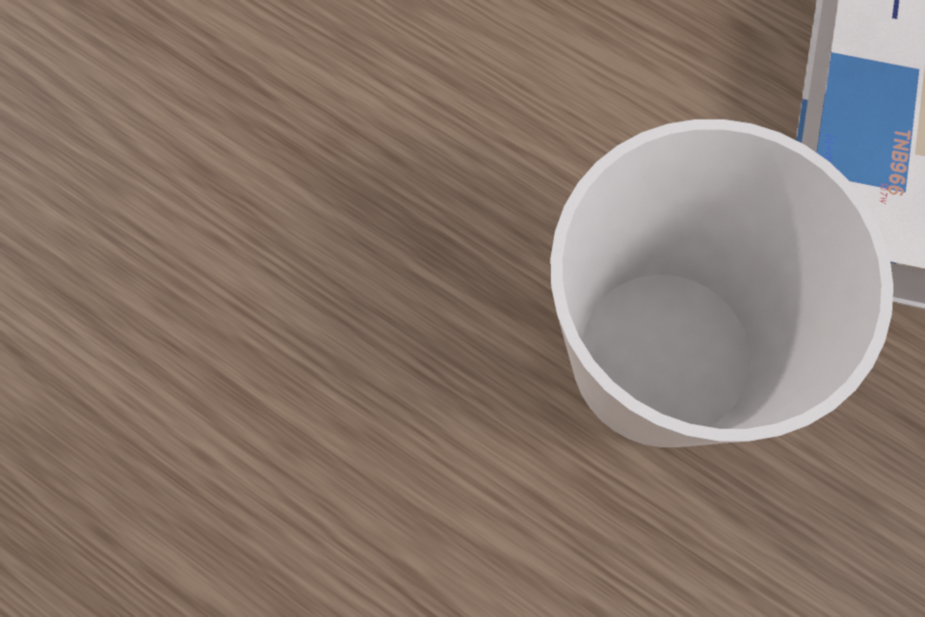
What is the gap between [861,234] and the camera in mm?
273

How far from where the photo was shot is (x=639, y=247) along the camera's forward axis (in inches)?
13.06

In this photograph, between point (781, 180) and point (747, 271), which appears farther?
point (747, 271)

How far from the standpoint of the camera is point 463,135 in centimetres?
37.3

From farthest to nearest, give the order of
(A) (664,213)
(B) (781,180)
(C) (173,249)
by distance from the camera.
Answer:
(C) (173,249) > (A) (664,213) > (B) (781,180)

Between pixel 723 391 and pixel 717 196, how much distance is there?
0.228ft

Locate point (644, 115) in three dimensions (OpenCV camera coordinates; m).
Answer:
(0.066, -0.070, 0.375)

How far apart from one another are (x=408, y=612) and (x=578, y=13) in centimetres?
22.3

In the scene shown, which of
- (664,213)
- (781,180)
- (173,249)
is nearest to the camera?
(781,180)

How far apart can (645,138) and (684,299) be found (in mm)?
87

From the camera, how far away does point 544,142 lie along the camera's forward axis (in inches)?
14.63

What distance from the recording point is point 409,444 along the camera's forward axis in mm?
339

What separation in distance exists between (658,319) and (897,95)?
0.350ft

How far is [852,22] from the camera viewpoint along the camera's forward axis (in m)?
0.35

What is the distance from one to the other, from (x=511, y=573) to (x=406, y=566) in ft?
0.11

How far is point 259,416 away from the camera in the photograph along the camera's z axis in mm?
342

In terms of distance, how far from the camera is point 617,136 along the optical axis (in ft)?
1.22

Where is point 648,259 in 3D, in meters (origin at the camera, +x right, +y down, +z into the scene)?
(0.061, -0.016, 0.342)

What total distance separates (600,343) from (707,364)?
1.41 inches

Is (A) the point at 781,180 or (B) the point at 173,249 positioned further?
(B) the point at 173,249

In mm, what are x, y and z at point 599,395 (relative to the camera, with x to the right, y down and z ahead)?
(37, 24, 281)

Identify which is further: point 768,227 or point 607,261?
point 607,261

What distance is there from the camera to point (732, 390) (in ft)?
1.11
